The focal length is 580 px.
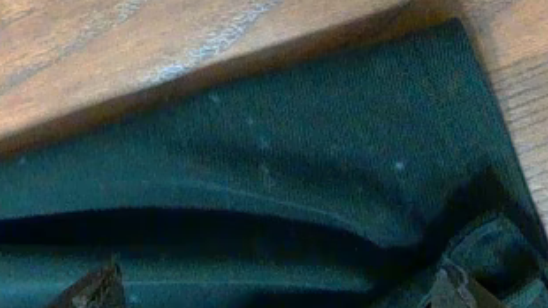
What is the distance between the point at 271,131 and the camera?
189 mm

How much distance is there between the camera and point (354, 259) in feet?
0.666

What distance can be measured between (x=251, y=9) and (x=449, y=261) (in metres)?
0.104

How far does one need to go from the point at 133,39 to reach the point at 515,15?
121 mm

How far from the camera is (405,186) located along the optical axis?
7.52 inches

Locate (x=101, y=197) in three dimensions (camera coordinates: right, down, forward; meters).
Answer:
(-0.061, 0.015, 0.207)

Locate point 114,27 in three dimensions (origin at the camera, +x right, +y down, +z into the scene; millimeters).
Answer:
(-53, -42, 188)

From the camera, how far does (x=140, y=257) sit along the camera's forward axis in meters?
0.210

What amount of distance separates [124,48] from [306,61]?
2.41 inches

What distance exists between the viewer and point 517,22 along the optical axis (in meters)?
0.170

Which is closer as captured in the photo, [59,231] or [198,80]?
[198,80]

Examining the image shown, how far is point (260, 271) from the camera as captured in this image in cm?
20.6

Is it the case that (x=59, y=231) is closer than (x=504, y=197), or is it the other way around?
(x=504, y=197)

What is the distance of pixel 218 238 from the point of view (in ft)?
0.679

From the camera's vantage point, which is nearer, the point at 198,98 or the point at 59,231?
the point at 198,98

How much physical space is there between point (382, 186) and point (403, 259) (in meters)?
0.029

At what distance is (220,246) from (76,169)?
58 mm

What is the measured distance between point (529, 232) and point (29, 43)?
0.180m

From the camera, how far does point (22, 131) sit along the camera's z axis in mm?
207

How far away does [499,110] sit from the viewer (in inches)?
7.07

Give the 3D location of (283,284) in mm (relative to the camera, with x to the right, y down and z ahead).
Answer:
(4, 45, 208)
